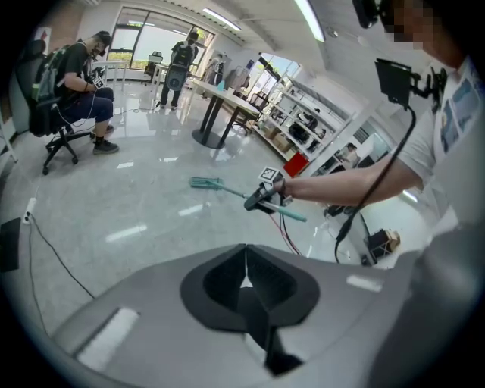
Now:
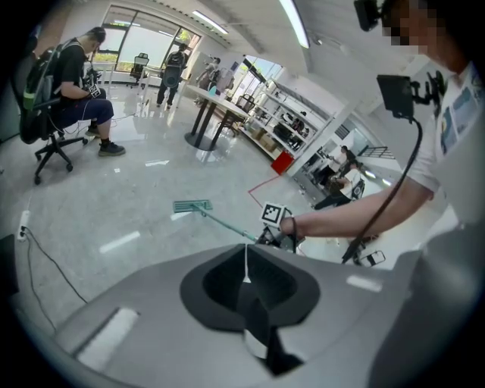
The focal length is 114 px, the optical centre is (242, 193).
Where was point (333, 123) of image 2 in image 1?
[351, 124]
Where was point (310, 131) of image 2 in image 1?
[327, 132]
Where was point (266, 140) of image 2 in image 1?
[279, 140]
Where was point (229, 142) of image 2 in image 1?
[241, 141]
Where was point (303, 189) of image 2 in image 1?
hidden
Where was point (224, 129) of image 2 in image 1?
[236, 127]
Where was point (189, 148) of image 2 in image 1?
[195, 146]
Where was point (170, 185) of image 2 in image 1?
[168, 182]
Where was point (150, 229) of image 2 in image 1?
[141, 227]
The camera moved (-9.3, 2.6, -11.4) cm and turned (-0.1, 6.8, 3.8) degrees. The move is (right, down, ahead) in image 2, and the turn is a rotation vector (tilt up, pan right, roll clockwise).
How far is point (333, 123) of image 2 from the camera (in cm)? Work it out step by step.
In image 1: (351, 124)
Lens distortion: too large to triangulate
Depth: about 194.1 cm
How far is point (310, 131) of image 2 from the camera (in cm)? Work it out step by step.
In image 1: (327, 132)
Lens distortion: too large to triangulate
Depth: about 220.0 cm
